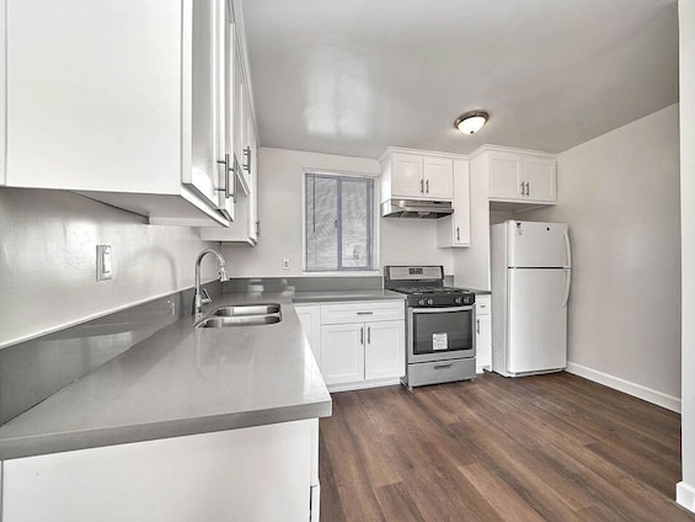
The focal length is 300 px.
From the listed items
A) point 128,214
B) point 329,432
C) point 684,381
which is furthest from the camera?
point 329,432

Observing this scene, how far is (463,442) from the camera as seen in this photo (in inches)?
72.9

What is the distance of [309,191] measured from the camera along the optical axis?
325cm

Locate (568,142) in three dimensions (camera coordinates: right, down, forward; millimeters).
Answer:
(2213, -1184, 2877)

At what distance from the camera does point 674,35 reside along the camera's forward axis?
1.53m

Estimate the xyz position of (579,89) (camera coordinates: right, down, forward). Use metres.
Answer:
(1.64, -1.21, 2.03)

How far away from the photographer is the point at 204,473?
659mm

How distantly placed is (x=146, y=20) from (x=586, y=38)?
2.09 metres

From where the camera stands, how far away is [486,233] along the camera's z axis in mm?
3017

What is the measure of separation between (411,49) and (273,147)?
5.91 feet

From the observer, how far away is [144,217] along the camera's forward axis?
1.19 meters

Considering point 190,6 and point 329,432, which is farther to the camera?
point 329,432

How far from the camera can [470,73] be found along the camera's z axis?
188 centimetres

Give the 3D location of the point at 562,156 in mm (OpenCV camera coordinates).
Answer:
(2345, -1130, 3139)

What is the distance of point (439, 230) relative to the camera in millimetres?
3506

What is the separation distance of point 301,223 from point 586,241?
9.53 ft

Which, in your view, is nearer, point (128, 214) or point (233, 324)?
point (128, 214)

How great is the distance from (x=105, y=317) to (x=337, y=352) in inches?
77.0

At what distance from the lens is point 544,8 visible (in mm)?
1402

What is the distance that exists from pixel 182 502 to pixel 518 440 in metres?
1.99

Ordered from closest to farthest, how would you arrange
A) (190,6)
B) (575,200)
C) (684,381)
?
(190,6) < (684,381) < (575,200)

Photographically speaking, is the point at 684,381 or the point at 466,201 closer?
the point at 684,381

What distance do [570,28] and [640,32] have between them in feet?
1.30
